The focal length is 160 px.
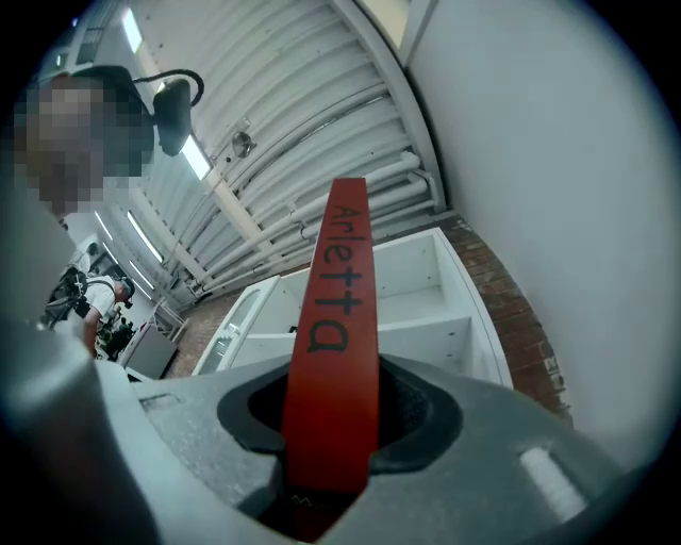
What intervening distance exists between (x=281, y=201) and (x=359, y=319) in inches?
72.75

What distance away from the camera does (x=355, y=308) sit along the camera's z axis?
9.3cm

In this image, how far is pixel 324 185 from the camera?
1450mm

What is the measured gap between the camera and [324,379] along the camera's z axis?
73 mm

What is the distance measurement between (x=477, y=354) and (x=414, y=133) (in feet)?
4.264

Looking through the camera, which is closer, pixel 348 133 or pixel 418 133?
pixel 418 133

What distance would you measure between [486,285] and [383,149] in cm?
126.7

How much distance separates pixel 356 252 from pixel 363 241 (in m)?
0.012

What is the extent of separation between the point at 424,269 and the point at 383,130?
1248mm

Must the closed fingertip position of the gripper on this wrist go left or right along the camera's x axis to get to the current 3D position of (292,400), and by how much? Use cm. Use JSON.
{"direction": "left", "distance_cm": 1.8}

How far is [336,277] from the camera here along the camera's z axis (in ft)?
0.334

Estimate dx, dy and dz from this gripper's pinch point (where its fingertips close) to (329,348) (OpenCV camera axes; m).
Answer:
(0.001, -0.011, -0.024)

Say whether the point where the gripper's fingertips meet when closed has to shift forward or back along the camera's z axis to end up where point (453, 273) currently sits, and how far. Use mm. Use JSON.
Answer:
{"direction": "forward", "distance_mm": 226}

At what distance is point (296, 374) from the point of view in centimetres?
7.4

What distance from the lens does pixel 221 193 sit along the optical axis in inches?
57.89

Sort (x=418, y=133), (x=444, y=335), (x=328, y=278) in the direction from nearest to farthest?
(x=328, y=278), (x=444, y=335), (x=418, y=133)

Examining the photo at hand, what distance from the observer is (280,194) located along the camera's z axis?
1.579m

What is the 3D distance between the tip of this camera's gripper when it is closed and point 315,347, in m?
0.027

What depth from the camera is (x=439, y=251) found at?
1.403 feet

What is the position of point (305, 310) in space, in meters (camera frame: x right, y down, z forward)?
(-0.021, 0.024, 0.095)

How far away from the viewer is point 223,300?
215.2cm

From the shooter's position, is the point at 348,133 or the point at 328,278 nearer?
the point at 328,278

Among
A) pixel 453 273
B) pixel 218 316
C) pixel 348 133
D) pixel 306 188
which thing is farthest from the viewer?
pixel 218 316

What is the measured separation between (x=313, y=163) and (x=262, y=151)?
0.549 metres

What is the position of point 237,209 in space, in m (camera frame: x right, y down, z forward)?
(-1.227, -0.737, 1.649)

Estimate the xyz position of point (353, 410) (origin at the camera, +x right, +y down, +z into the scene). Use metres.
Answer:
(0.006, 0.066, 0.062)

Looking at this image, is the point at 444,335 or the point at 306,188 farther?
the point at 306,188
